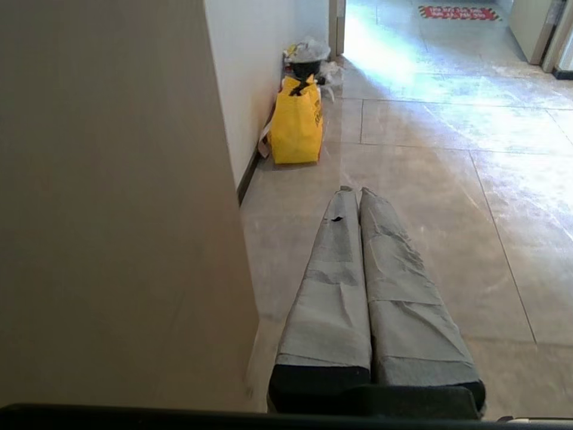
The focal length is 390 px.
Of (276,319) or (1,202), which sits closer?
(1,202)

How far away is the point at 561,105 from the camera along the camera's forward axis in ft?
5.60

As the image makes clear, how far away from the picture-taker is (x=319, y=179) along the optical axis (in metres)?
1.33

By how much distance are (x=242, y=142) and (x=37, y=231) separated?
1103mm

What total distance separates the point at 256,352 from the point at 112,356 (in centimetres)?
62.8

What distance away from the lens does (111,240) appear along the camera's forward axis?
0.817 feet

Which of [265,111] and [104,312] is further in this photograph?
[265,111]

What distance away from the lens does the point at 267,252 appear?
1.08m

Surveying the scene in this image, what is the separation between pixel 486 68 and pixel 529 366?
1854mm

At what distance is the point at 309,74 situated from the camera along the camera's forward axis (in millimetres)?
1786

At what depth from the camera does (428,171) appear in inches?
52.72

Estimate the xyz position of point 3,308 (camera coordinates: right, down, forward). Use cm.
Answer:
(-11.9, 4.0, 17.3)

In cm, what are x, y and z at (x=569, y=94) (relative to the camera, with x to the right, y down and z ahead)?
(140.1, -60.0, 179.6)

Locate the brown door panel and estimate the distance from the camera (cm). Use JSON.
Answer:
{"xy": [87, 209], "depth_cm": 22.5}

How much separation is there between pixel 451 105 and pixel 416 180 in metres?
0.66

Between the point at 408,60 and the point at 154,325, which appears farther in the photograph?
the point at 408,60

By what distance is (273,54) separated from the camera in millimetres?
1603

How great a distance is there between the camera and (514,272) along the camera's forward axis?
38.16 inches
